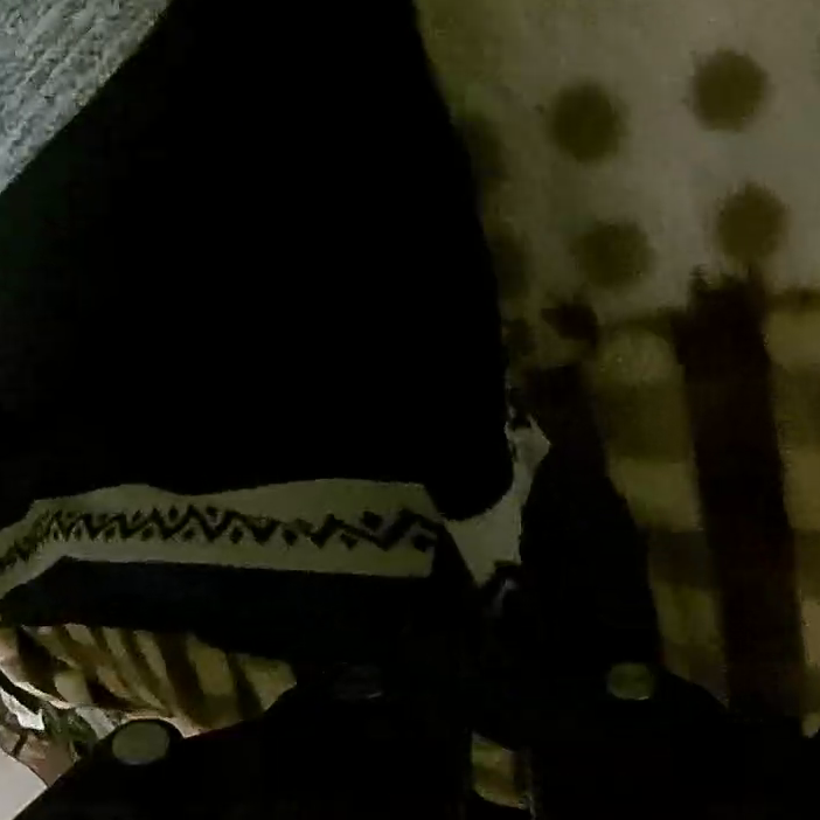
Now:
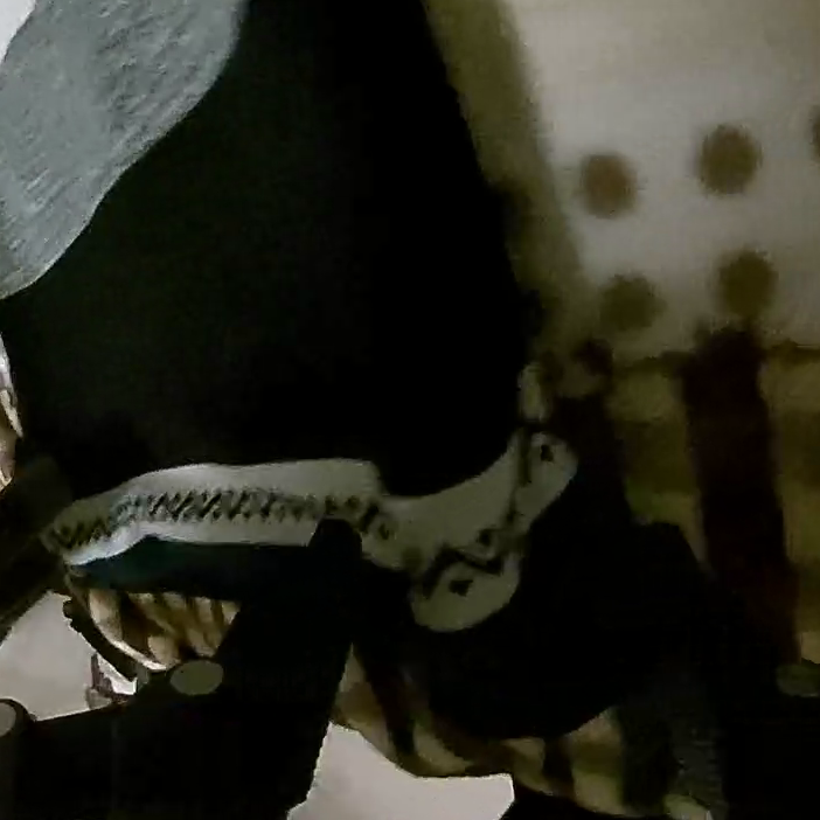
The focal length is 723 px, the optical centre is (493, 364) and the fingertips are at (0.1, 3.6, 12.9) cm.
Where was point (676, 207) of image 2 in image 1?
[671, 145]
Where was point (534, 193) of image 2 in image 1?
[505, 139]
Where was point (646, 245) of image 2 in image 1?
[635, 190]
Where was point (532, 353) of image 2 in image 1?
[503, 322]
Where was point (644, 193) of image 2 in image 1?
[632, 131]
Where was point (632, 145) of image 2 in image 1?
[618, 79]
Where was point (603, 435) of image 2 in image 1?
[582, 407]
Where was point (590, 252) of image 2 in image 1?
[569, 202]
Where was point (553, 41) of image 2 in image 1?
out of view
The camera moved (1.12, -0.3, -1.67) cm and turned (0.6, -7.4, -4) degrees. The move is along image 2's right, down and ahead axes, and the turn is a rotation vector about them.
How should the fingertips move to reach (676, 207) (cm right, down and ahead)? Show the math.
Same point in image 1: (671, 145)
Lens distortion: small
Corrected for the turn = (671, 145) rotated by (-0.6, 7.4, 4) degrees = (789, 161)
Parallax in x = 789 - 676 = 113 px
Pixels from centre = 789 - 493 = 296 px
Depth = (focal length * move right - pixels from centre * move ahead) / parallax = (723 * 1.12 - 296 * (-1.67)) / 113 = (809.76 - (-494.32)) / 113 = 1304.08 / 113 = 11.5 cm
Right of the camera = (x - centre x) * depth / focal length = (676 - 493) * 11.5 / 723 = 2.9 cm
Down from the camera = (y - centre y) * depth / focal length = (207 - 364) * 11.5 / 723 = -2.5 cm
Offset = (right, down, depth) - fingertips = (2.9, -2.5, 11.5) - (0.1, 3.6, 12.9) = (2.8, -6.1, -1.4) cm
Is that point where the fingertips would close? no
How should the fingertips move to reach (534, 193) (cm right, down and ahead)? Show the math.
Same point in image 1: (505, 139)
Lens distortion: small
Corrected for the turn = (505, 139) rotated by (-0.6, 7.4, 4) degrees = (615, 149)
Parallax in x = 615 - 534 = 81 px
Pixels from centre = 615 - 493 = 122 px
Depth = (focal length * move right - pixels from centre * move ahead) / parallax = (723 * 1.12 - 122 * (-1.67)) / 81 = (809.76 - (-203.74)) / 81 = 1013.5 / 81 = 12.5 cm
Right of the camera = (x - centre x) * depth / focal length = (534 - 493) * 12.5 / 723 = 0.7 cm
Down from the camera = (y - centre y) * depth / focal length = (193 - 364) * 12.5 / 723 = -3.0 cm
Offset = (right, down, depth) - fingertips = (0.7, -3.0, 12.5) - (0.1, 3.6, 12.9) = (0.6, -6.6, -0.4) cm
Is that point where the fingertips would close? no
